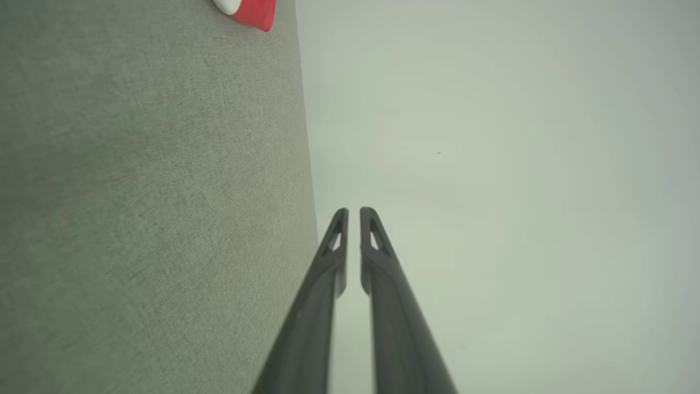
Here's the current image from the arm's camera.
Operator: depth of point [607, 117]
Robot: Maybe 39.1 cm.
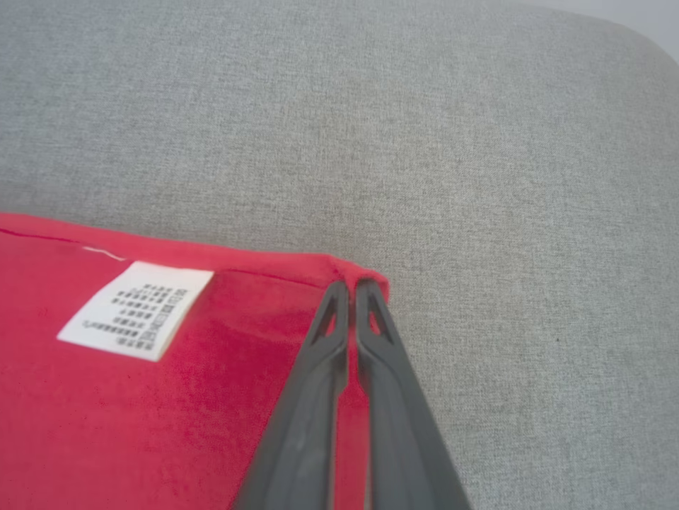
Operator: depth of point [592, 323]
Robot: Maybe 16.1 cm.
